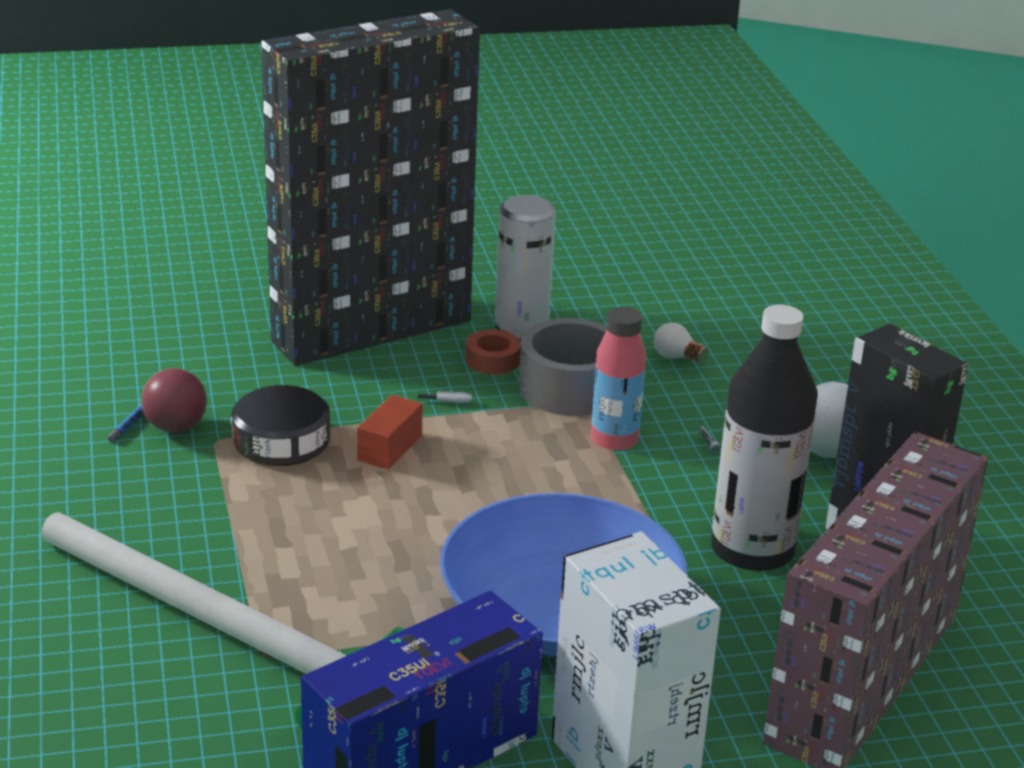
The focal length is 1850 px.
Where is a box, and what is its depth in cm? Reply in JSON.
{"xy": [632, 659], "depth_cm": 117.4}
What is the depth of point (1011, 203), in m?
3.738
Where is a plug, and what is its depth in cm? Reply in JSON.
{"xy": [448, 397], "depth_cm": 168.1}
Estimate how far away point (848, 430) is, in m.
1.486
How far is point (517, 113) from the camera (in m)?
2.269
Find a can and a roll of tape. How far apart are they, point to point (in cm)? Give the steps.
Can: at (280, 425), depth ≈ 158.1 cm
Roll of tape: at (493, 352), depth ≈ 173.3 cm
Difference in the image plane ≈ 19.2 cm
Depth difference = 173.3 - 158.1 = 15.2 cm
Straight-line distance = √(difference in the image plane² + depth difference²) = √(19.2² + 15.2²) = 24.5 cm
